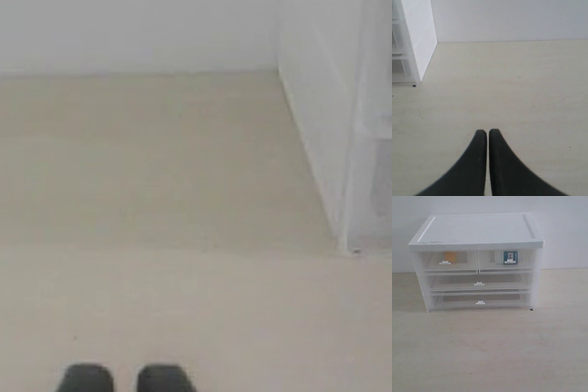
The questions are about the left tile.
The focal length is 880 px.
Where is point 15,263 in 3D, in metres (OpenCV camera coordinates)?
(-0.097, 0.036, 0.468)

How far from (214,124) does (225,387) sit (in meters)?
0.257

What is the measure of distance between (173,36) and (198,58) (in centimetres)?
2.6

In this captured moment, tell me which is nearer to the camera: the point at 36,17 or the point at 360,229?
the point at 360,229

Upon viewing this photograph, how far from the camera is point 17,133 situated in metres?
0.599

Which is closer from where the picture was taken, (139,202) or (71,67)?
(139,202)

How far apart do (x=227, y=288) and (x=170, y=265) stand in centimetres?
3.6

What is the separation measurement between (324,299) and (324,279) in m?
0.017

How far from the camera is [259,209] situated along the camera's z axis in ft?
1.697

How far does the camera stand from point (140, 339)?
0.416 meters

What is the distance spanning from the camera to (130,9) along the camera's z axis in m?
0.651

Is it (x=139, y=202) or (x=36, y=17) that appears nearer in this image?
(x=139, y=202)

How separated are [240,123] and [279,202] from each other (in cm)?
10.6

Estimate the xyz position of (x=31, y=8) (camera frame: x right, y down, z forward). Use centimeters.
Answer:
(-12.1, -13.8, 64.7)

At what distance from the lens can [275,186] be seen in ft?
1.769

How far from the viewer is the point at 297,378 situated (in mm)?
395

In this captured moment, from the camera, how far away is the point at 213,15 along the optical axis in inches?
25.86

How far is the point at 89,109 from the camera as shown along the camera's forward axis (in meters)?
0.632

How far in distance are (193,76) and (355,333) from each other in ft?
1.023

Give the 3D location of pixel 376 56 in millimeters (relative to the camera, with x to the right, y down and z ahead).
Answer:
(85, -66, 430)

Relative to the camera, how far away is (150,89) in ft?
2.172
